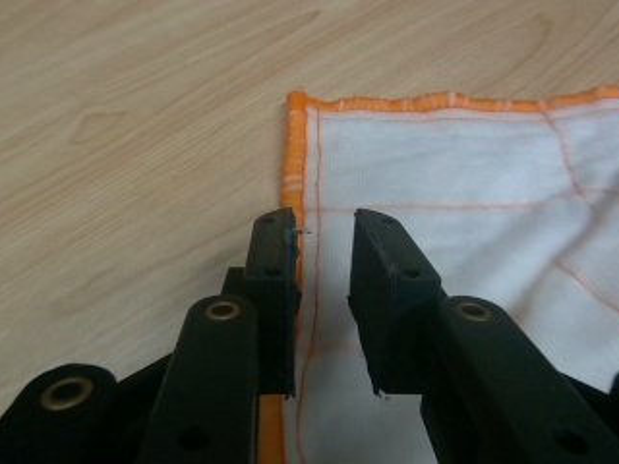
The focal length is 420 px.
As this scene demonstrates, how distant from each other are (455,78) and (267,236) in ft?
0.376

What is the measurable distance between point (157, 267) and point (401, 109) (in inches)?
3.99

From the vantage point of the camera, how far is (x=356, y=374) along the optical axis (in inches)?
4.45

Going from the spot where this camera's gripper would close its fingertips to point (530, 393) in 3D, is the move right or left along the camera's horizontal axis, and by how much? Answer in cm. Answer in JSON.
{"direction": "right", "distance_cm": 2.6}

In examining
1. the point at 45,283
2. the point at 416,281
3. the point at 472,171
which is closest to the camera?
the point at 416,281

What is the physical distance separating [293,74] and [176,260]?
0.085 metres

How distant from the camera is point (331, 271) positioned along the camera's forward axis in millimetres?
122

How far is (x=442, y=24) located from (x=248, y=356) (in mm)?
168

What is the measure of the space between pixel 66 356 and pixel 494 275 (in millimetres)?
125

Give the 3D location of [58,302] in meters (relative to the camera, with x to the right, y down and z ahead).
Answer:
(-0.074, 0.021, 0.119)

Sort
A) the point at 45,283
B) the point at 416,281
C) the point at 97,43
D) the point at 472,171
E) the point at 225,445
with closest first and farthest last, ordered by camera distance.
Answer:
the point at 225,445
the point at 416,281
the point at 45,283
the point at 472,171
the point at 97,43

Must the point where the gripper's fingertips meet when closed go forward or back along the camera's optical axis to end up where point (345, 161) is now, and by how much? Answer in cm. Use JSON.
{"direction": "forward", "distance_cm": 3.0}

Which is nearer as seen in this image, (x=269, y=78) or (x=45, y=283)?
(x=45, y=283)

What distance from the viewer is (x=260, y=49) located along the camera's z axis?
167 mm

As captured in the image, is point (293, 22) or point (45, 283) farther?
point (293, 22)

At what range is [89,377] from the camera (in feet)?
0.195

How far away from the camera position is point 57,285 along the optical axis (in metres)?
0.121

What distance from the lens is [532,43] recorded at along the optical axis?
17.3 centimetres

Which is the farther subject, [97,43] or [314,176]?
[97,43]

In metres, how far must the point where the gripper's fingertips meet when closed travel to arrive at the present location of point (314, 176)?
0.037

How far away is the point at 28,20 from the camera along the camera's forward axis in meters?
0.173

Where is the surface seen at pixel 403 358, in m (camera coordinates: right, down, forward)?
(0.017, 0.024, 0.079)

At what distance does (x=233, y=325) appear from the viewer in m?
0.068

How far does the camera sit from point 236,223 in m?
0.132

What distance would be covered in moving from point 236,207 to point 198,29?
0.088 meters

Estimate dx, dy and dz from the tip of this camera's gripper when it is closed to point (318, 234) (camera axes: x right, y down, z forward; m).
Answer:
(0.000, -0.007, 0.016)

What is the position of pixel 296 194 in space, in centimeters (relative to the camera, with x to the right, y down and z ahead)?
(-0.4, -1.2, 13.7)
